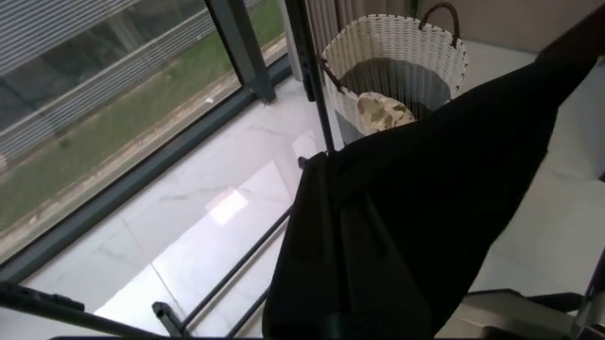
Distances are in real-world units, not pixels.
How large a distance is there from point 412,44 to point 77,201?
1.43 meters

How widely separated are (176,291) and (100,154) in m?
0.65

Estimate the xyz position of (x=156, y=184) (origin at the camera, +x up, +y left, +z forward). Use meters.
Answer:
(-0.057, 0.657, 1.395)

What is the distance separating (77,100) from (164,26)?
42.8cm

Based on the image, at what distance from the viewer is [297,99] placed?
1.56 meters

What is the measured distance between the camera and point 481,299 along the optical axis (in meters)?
0.64

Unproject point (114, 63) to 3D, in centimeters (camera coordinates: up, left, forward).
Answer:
(40.5, 69.4, 113.7)

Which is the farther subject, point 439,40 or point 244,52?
point 244,52

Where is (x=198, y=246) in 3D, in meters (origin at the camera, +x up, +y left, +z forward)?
(-0.280, 0.389, 1.163)

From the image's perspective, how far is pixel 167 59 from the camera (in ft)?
4.14

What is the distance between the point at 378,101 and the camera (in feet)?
2.27

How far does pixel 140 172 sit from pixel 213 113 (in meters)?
0.43

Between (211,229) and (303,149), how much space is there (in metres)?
0.50

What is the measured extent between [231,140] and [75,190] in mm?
669

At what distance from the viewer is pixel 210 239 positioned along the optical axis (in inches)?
45.98

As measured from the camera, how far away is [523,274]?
0.88 meters

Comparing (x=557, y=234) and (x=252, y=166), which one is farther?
(x=252, y=166)

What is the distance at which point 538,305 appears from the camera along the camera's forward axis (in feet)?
2.02

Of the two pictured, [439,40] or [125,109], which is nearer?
[439,40]

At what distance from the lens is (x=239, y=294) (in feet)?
3.34

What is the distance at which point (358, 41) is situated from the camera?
1.09 meters
